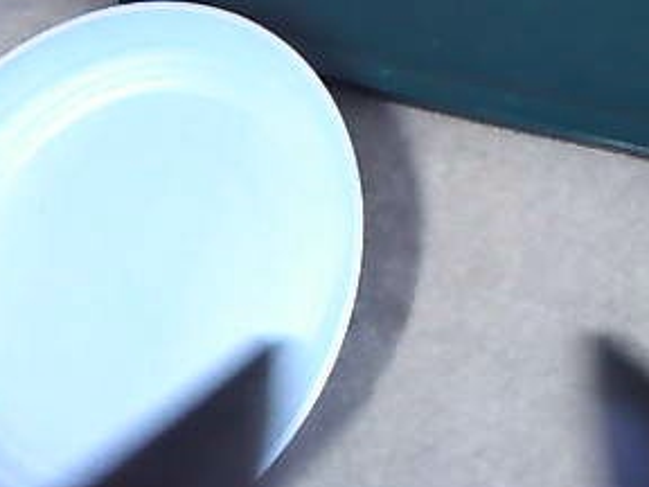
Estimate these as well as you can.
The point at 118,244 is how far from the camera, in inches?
Approx. 15.3in
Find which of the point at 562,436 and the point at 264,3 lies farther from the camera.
The point at 264,3
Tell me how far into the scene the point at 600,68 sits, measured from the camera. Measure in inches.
Approx. 12.8in
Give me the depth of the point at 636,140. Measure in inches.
Approx. 12.3in
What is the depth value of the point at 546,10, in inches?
Approx. 13.3in
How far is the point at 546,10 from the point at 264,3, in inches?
Approx. 4.4in
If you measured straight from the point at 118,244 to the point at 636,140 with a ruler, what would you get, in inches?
Approx. 7.6in
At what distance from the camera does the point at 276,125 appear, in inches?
Approx. 14.6in
